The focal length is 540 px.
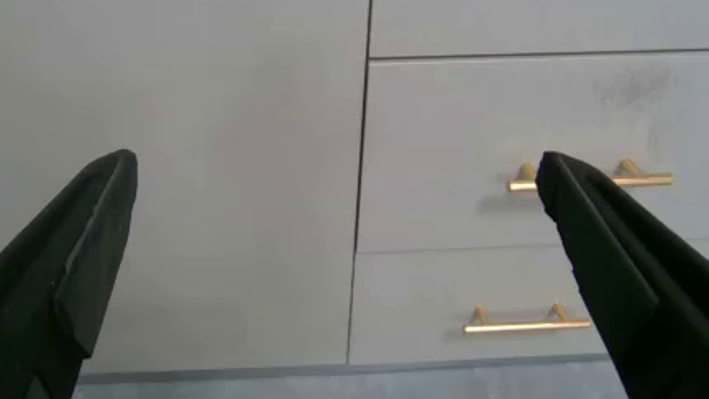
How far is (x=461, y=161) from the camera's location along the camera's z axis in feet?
1.80

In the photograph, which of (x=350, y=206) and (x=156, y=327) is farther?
(x=156, y=327)

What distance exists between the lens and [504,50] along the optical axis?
18.14 inches

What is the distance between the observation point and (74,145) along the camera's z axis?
0.48 metres

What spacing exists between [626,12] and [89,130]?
0.47 metres

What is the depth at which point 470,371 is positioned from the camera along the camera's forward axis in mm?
863

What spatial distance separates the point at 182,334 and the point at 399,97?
48.8 centimetres

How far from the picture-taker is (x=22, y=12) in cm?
38.0

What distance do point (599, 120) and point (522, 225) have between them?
0.512 feet

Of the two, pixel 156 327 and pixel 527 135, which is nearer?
pixel 527 135

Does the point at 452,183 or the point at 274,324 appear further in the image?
the point at 274,324

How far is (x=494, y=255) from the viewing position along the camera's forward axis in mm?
670

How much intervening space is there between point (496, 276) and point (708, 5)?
1.218ft

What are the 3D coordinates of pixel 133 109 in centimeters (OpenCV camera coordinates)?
(-19.8, -8.1, 45.8)

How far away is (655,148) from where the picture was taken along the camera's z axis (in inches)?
22.09

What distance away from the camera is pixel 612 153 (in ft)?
1.84

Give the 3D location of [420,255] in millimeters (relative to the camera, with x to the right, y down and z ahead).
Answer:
(78, 66, 656)

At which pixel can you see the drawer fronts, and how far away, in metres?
(599, 79), 0.491 metres
